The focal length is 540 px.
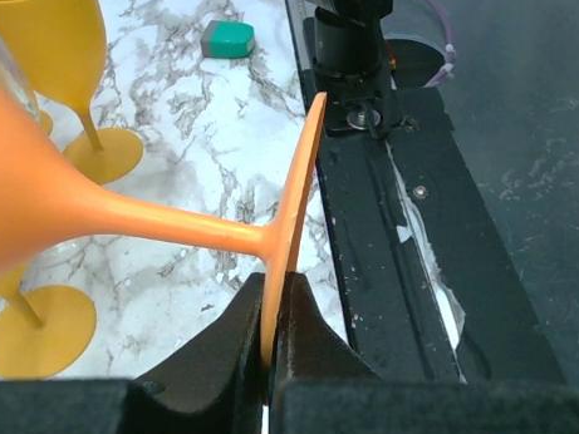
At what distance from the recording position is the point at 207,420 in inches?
1.65

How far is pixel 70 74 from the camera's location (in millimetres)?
398

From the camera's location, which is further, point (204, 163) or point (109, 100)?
point (109, 100)

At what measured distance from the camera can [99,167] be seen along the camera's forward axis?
48.1 centimetres

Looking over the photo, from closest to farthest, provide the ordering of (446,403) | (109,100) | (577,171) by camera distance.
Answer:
(446,403) < (577,171) < (109,100)

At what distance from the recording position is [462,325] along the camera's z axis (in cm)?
35.9

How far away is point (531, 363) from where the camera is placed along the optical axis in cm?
33.9

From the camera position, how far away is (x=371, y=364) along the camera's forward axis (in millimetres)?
347

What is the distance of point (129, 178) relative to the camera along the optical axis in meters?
0.47

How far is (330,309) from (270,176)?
0.14 m

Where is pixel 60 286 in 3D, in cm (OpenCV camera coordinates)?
(-16.7, 5.1, 40.0)

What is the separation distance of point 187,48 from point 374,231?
0.33 m

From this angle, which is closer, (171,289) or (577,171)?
(171,289)

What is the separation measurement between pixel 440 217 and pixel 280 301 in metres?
0.33

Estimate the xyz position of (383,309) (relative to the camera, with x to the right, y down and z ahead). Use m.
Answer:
(0.065, 0.064, 0.373)

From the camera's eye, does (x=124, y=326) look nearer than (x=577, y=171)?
Yes

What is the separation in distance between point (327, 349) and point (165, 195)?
0.39 metres

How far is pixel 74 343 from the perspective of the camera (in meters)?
0.37

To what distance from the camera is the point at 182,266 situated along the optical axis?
40.7 centimetres

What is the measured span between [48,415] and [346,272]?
0.37m

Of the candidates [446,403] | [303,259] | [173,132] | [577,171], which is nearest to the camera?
[446,403]

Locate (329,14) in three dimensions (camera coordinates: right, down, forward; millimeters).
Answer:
(37, -185, 495)

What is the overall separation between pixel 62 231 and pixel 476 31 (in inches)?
22.29
